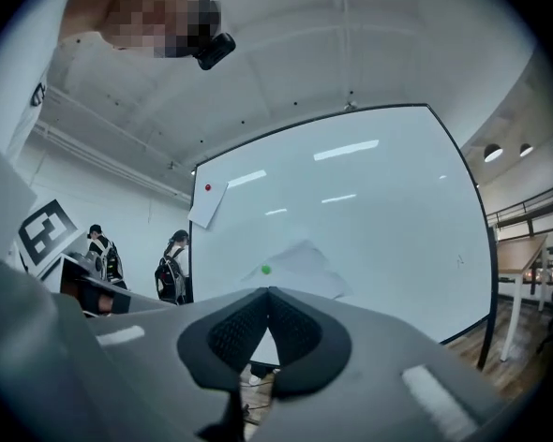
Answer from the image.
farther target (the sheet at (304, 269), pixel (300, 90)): pixel (300, 90)
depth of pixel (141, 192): 6.9 ft
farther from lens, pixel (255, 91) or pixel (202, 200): pixel (255, 91)
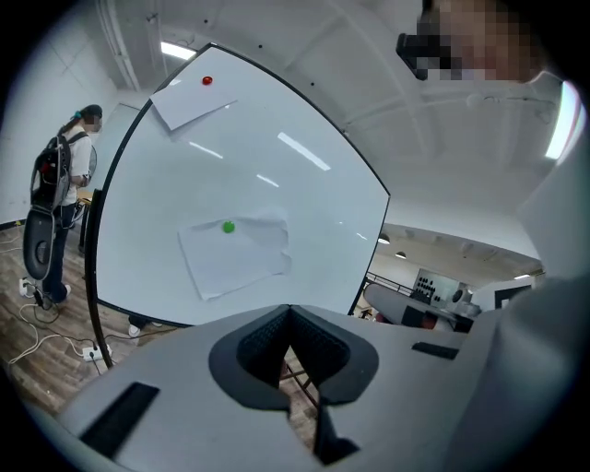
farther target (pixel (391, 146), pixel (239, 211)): pixel (391, 146)
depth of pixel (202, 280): 1.0 ft
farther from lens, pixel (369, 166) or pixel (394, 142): pixel (394, 142)
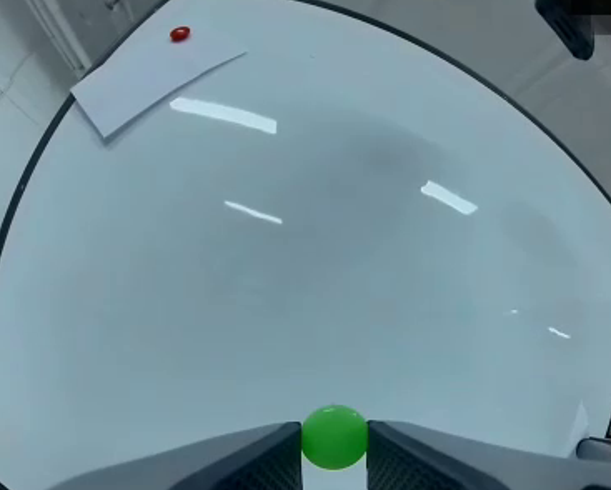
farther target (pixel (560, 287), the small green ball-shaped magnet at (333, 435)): pixel (560, 287)
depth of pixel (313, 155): 0.9 ft
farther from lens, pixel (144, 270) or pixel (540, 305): pixel (540, 305)
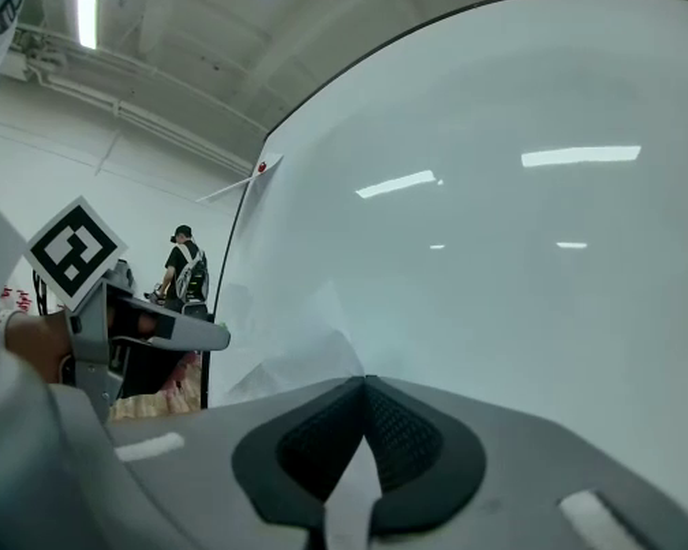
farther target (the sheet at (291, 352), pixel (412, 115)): the sheet at (291, 352)
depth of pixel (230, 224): 8.8 ft
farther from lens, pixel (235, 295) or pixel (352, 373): pixel (235, 295)
